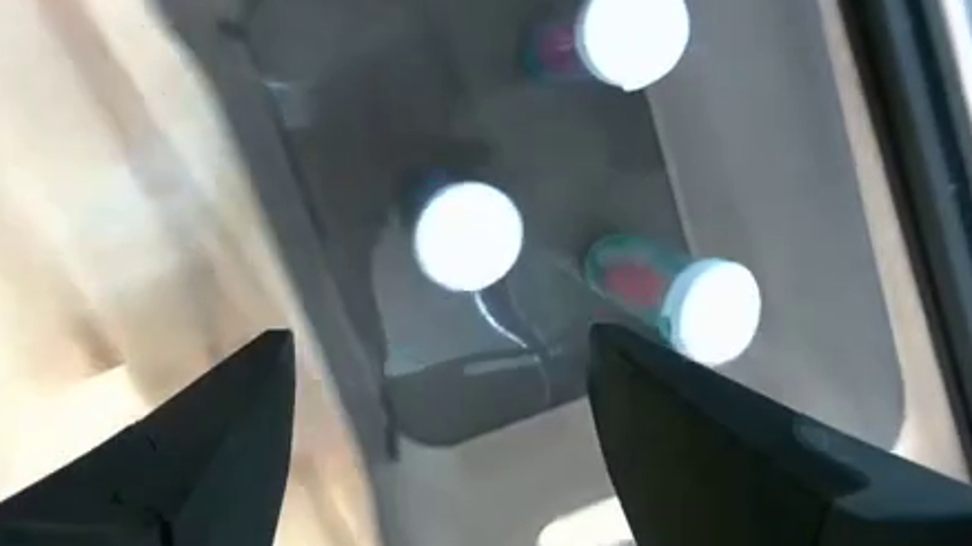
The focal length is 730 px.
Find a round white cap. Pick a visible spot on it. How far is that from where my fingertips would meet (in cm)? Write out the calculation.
Where the fingertips would meet: pixel (458, 365), depth ≈ 10.9 cm
Round white cap: pixel (715, 298), depth ≈ 18.5 cm
Forward = object depth - fingertip depth = 18.5 - 10.9 = 7.6 cm
Right of the fingertips ≈ 7.3 cm
Down from the fingertips ≈ -0.4 cm
Distance = √(forward² + right² + down²) = √(7.6² + 7.3² + (-0.4)²) = 10.5 cm
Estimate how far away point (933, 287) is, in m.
0.266
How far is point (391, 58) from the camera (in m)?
0.236
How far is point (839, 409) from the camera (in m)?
0.274
